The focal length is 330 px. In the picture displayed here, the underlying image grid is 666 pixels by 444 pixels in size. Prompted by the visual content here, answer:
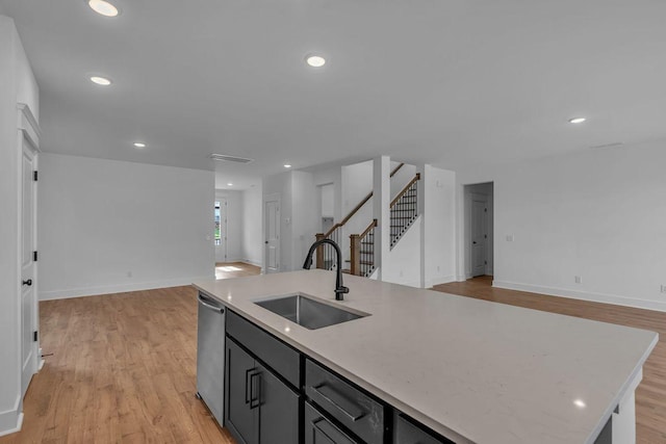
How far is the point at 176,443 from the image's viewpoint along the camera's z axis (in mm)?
1969

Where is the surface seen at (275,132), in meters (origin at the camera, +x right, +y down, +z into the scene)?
(-0.76, -1.18, 4.30)

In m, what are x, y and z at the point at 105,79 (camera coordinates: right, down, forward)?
(-1.91, -1.20, 2.75)

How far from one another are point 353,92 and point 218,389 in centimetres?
260

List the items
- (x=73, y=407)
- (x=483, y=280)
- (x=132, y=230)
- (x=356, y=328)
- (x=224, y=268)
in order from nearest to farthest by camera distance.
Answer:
(x=356, y=328)
(x=73, y=407)
(x=132, y=230)
(x=483, y=280)
(x=224, y=268)

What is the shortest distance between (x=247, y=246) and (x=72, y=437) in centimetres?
901

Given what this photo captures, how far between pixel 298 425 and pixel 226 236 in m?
10.2

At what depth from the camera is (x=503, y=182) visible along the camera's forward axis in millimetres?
6629

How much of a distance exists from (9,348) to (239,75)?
2.45m

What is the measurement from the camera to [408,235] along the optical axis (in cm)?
643

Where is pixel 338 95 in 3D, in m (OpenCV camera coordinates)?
(0.05, -1.19, 3.06)

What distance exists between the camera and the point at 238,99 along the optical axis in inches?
125

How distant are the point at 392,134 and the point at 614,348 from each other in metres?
3.61

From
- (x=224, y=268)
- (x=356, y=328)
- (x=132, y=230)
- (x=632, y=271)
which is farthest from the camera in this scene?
(x=224, y=268)

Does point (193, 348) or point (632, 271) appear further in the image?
point (632, 271)

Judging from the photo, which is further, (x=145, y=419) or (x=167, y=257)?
(x=167, y=257)

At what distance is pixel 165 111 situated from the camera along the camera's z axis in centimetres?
351

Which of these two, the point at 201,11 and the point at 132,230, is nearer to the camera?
the point at 201,11

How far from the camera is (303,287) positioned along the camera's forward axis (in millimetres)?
2271

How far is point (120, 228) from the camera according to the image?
6.19m

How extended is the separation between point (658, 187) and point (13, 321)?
24.7 ft

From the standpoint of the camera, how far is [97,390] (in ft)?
8.46

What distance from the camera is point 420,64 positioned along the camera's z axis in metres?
2.50
